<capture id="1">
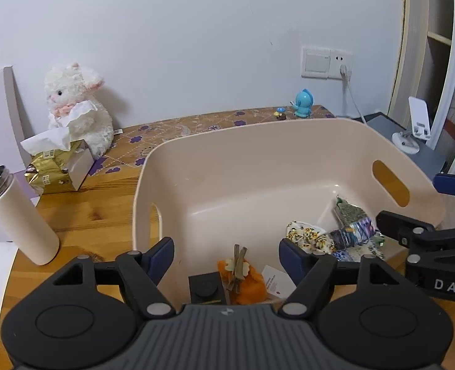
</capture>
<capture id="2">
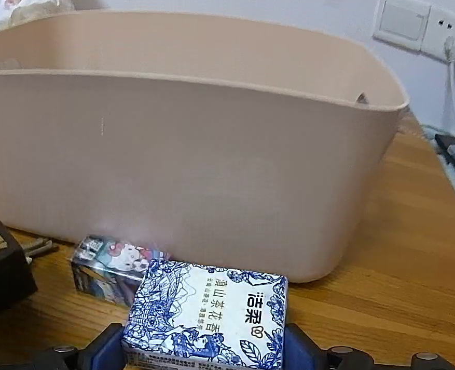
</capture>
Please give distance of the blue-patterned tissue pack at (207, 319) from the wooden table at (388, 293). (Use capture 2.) 15.2 cm
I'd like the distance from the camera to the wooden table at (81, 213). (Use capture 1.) 34.4 cm
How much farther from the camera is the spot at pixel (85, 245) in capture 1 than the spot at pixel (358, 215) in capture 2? 9.7 cm
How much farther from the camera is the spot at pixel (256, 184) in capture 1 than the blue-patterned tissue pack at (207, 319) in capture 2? 20.1 cm
